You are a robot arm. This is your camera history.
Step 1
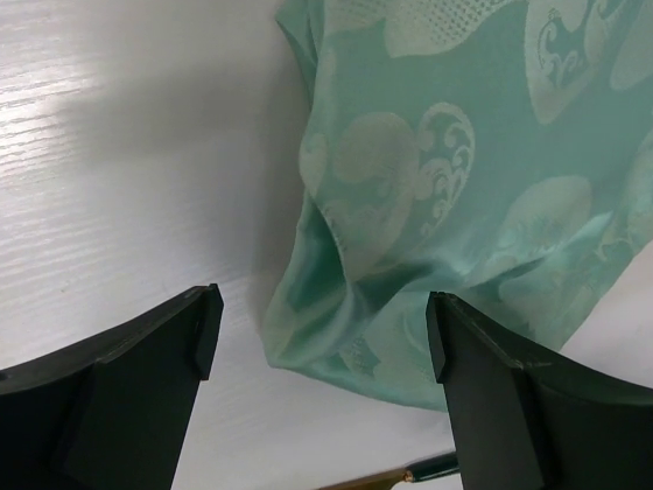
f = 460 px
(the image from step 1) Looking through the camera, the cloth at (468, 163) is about 150 millimeters away.
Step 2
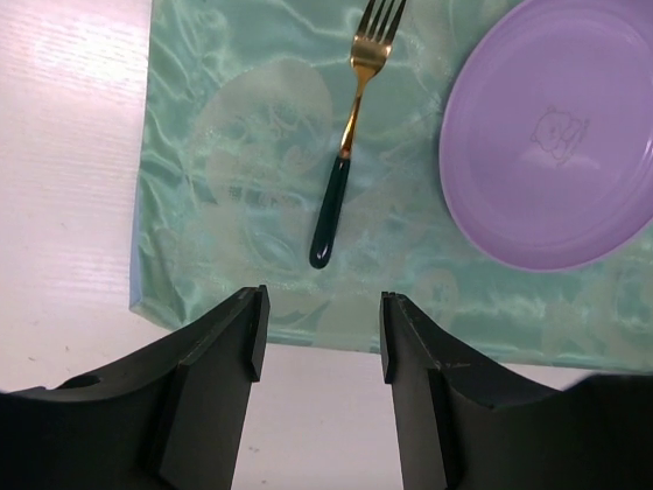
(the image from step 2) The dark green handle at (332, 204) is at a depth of 321 millimeters.
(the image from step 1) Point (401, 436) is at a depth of 316 millimeters.
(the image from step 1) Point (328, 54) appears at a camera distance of 138 millimeters.
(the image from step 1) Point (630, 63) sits 198 millimeters from the camera.
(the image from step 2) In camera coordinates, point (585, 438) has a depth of 34 millimeters.
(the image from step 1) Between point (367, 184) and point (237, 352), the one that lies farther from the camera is point (237, 352).
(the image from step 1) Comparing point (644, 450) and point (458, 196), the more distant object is point (458, 196).
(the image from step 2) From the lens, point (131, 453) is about 63 millimeters away.
